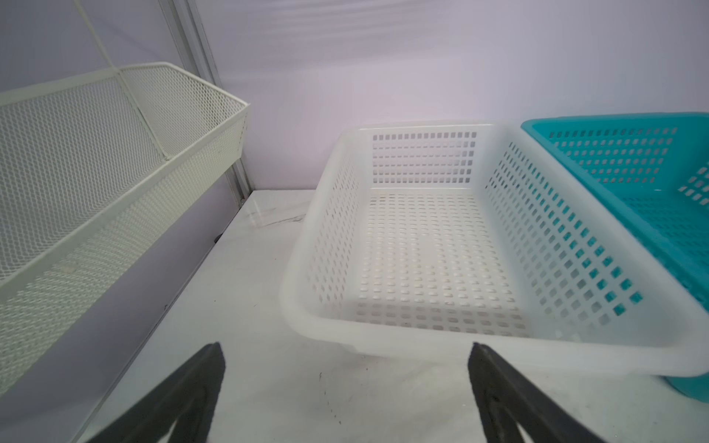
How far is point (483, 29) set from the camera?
34.2 cm

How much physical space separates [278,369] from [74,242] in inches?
7.43

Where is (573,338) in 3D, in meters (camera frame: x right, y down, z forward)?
(0.186, 0.092, 0.205)

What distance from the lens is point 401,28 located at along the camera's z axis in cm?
35.4

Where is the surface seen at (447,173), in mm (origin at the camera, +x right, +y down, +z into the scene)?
(169, -71, 423)

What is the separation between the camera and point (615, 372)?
129mm

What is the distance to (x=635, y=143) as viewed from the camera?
14.40 inches

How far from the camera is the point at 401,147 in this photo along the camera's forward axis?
41.9 cm

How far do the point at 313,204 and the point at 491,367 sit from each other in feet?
0.669

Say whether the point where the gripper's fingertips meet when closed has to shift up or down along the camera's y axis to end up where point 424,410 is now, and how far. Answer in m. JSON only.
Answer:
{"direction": "down", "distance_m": 0.099}

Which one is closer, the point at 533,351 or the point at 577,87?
the point at 533,351

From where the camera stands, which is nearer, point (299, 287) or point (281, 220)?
point (299, 287)

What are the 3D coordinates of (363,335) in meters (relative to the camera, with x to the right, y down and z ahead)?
(0.009, 0.067, 0.154)

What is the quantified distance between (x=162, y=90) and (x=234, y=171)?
242 mm

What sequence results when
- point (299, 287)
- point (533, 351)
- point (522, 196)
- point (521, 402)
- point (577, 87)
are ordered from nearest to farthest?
point (521, 402) → point (533, 351) → point (299, 287) → point (522, 196) → point (577, 87)

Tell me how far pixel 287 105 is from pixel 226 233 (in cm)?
22.9

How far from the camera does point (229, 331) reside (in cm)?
27.8

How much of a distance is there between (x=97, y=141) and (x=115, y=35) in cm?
13.7

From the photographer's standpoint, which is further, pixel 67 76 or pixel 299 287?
pixel 67 76

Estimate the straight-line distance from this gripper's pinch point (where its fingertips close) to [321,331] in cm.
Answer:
6.8

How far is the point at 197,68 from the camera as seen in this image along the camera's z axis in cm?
39.9

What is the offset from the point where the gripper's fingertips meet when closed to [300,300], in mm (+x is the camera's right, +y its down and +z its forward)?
(-34, 5, 88)

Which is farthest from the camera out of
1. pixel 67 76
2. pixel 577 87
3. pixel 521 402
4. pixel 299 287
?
pixel 577 87

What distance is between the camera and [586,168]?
0.386m

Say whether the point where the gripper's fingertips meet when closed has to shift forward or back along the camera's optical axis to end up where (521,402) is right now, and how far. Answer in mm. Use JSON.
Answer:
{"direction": "back", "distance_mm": 26}

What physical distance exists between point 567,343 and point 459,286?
0.492 feet

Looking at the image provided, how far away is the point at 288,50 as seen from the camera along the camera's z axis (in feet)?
1.276
